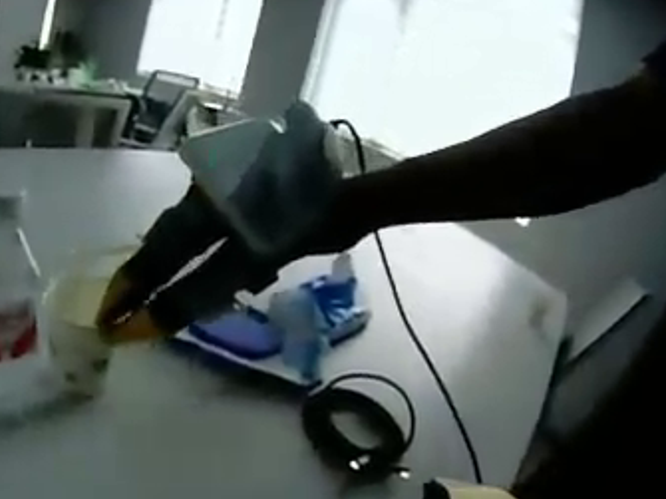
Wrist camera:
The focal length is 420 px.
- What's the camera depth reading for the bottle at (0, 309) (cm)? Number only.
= 19
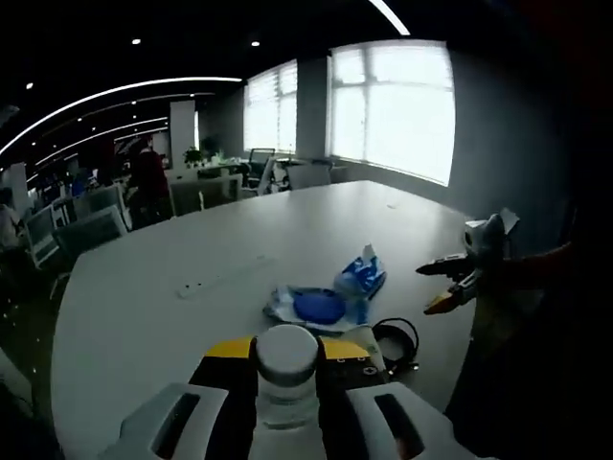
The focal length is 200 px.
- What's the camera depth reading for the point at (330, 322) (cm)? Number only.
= 38
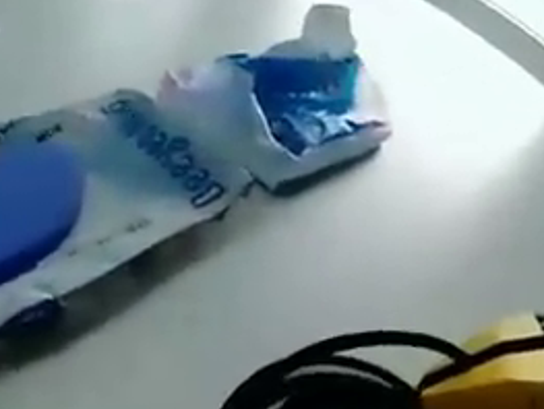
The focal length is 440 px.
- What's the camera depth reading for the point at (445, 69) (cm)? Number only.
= 52
